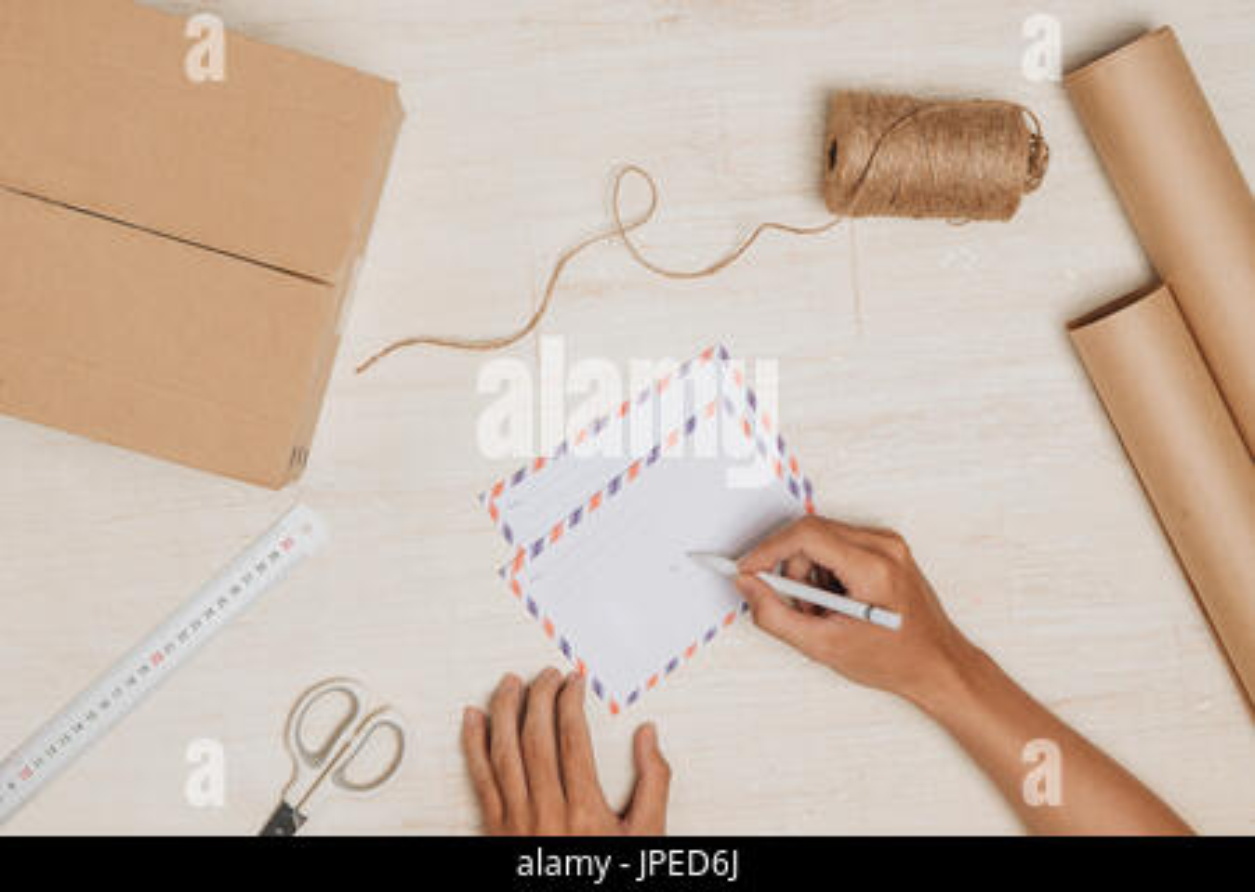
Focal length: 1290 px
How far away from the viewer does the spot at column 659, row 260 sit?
Looks like 82.2 centimetres.
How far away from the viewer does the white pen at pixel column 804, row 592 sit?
Looks like 78.2 centimetres.
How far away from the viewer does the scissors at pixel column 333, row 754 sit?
Looks like 80.8 centimetres.
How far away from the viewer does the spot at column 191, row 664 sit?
Looks like 80.7 centimetres.
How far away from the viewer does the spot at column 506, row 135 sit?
Looks like 81.8 centimetres.
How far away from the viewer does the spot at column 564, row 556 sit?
Looks like 81.6 centimetres.
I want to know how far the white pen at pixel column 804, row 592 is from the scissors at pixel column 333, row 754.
Close to 31.1 centimetres.
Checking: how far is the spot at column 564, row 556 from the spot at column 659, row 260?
That's roughly 19.7 centimetres.
